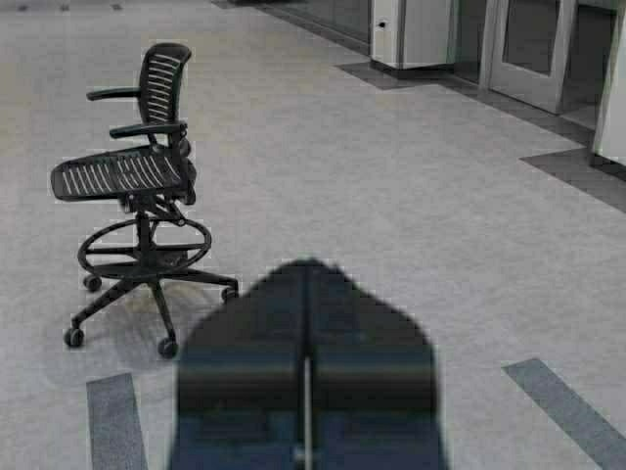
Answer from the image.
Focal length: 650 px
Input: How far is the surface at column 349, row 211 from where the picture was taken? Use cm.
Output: 307.0cm
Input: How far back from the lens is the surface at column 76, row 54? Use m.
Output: 6.443m
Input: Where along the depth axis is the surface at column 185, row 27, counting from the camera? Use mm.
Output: 7654mm
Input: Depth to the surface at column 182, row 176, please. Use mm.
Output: 1972mm
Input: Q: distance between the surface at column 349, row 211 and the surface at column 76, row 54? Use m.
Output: 4.584m
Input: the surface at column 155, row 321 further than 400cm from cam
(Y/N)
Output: N
